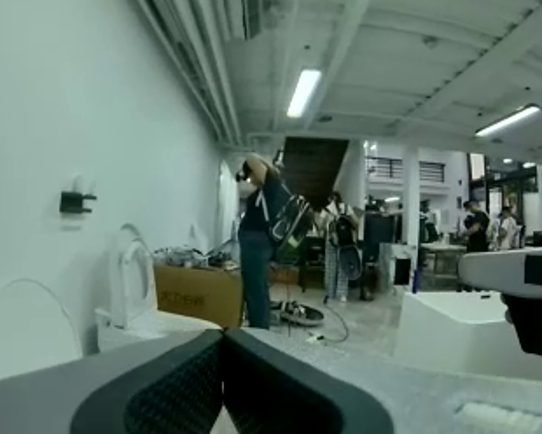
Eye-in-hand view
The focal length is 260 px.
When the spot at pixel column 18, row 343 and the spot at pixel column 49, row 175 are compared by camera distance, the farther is the spot at pixel column 49, row 175.
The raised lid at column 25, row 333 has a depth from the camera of 0.51 metres.
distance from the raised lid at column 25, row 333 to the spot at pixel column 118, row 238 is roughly 0.78 metres
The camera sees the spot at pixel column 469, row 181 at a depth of 4.42 metres.
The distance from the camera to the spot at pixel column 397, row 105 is 3.77 metres.
